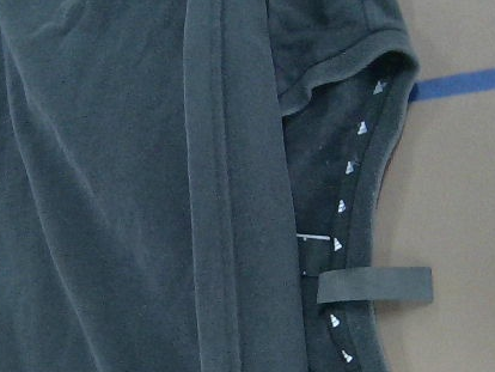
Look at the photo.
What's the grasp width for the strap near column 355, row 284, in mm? Best guess: 16 millimeters.
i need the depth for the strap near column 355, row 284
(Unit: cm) Close to 27.2 centimeters.
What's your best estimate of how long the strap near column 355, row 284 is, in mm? Roughly 52 millimeters at its longest.
